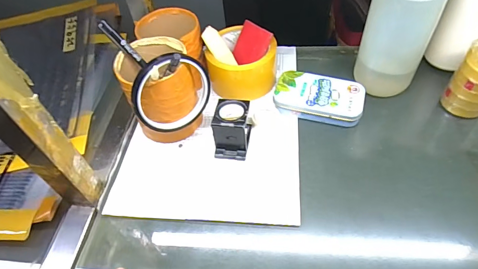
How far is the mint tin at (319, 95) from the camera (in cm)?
40.8
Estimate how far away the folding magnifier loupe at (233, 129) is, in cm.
37.2
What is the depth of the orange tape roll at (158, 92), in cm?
38.4
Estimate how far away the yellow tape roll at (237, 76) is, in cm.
42.7
